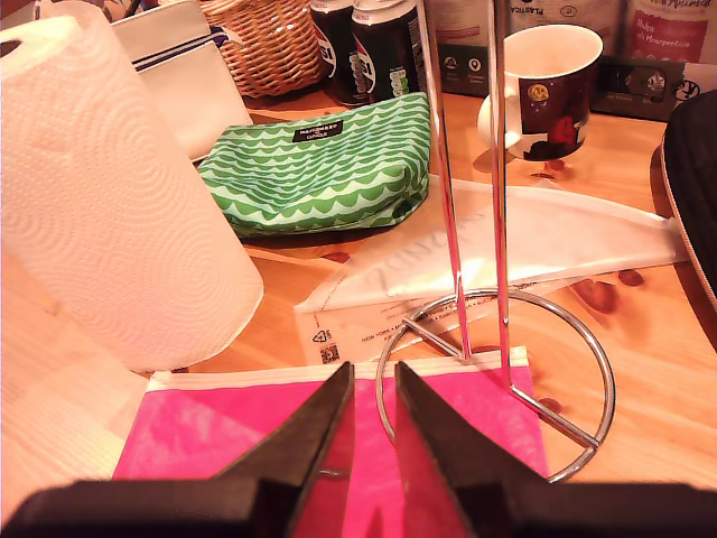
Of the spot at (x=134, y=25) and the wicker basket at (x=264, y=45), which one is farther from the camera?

the wicker basket at (x=264, y=45)

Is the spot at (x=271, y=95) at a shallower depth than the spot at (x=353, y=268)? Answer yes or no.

no

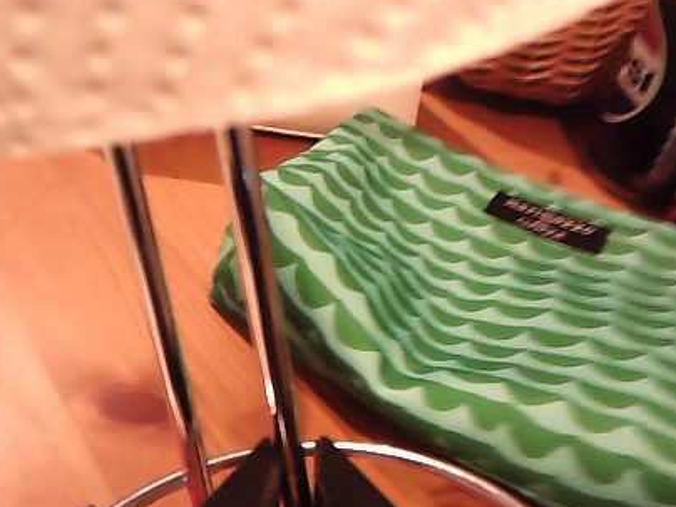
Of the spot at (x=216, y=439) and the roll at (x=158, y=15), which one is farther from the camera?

the spot at (x=216, y=439)

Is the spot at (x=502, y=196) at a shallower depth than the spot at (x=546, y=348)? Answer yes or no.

no

